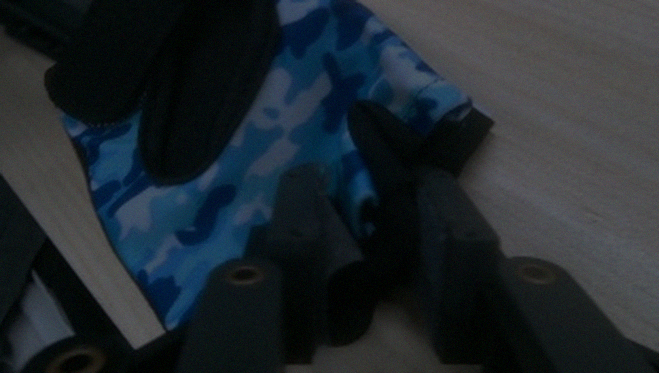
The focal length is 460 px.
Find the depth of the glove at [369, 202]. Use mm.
87 millimetres
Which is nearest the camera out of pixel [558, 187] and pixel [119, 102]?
pixel [558, 187]
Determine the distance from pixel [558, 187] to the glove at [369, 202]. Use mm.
49 millimetres
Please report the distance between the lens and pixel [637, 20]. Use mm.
116 millimetres
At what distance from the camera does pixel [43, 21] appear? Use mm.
129 millimetres
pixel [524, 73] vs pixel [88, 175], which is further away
pixel [88, 175]
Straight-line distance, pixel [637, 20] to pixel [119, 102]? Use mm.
140 millimetres
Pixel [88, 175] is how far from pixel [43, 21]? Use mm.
47 millimetres
